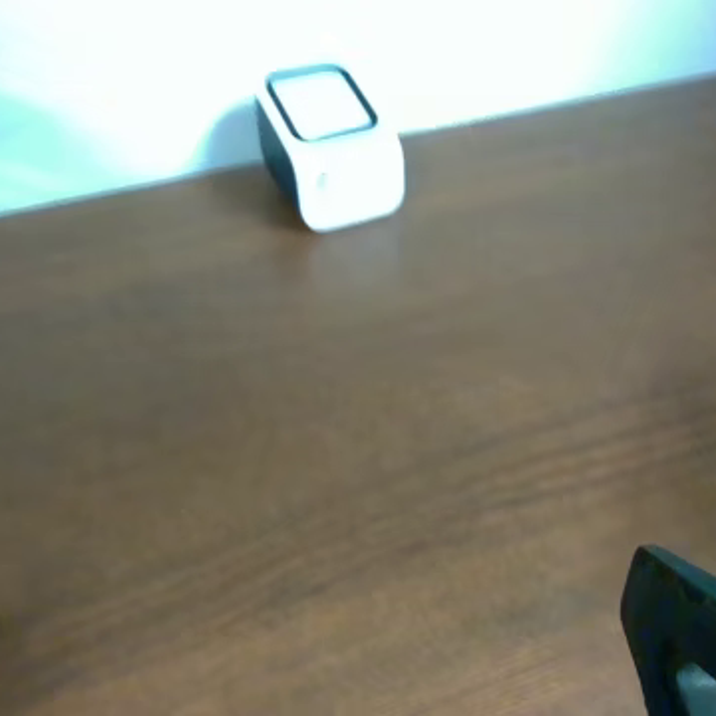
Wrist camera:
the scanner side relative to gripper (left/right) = right
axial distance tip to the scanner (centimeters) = 43.1
